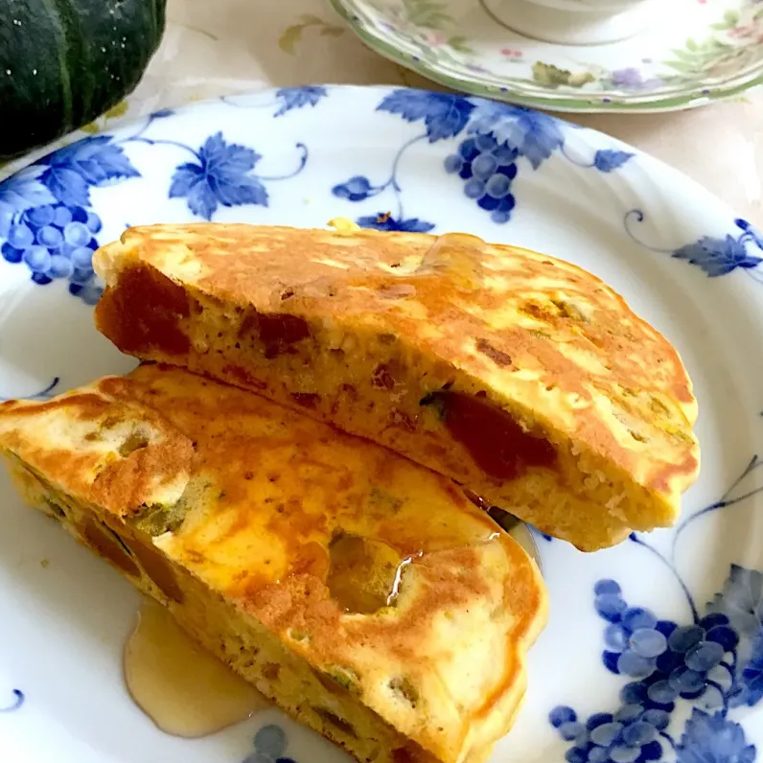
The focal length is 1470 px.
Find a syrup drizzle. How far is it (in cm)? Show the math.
Location: (182, 680)
Endpoints: (131, 633), (232, 725)
Apparent size = √((232 - 131)² + (725 - 633)²) = 137 px
True size ≈ 2.8 cm
Distance from the camera = focal length × true size / apparent size = 1470 × 2.8 / 137 = 30.0 cm
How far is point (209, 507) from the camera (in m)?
0.311
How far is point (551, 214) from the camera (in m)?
0.387
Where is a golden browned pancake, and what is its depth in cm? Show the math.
Location: (427, 357)
Endpoints: (99, 253), (697, 450)
Apparent size = √((697 - 99)² + (450 - 253)²) = 630 px
True size ≈ 13.8 cm
Distance from the camera = focal length × true size / apparent size = 1470 × 13.8 / 630 = 32.2 cm
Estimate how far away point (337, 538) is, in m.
0.306
